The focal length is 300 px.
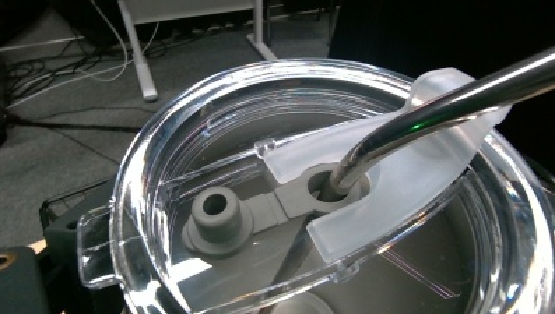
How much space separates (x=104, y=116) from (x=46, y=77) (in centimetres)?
52.8

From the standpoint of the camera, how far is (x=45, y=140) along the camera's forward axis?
1.333 m

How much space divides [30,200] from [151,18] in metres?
1.126

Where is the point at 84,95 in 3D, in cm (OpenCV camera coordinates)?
(-99.5, -31.7, 157.2)

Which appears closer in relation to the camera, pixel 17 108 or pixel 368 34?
pixel 368 34

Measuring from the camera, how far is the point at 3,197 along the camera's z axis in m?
1.123

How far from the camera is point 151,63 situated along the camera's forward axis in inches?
71.59

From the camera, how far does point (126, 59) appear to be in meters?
1.814

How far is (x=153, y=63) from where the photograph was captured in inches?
71.62

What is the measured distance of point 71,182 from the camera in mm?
1189

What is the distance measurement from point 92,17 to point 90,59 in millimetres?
234

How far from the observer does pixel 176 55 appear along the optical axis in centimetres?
190.2

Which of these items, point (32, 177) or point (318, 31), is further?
point (318, 31)

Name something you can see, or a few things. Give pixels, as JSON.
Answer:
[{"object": "grey plug", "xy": [217, 217]}, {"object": "metal straw", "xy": [462, 95]}, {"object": "clear lid", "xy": [196, 151]}]

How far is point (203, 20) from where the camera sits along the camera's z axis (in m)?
2.077

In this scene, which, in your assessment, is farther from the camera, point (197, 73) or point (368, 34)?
point (197, 73)

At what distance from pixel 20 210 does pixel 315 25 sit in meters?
2.014

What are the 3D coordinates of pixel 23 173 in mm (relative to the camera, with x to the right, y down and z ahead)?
(-1003, 66, 1204)
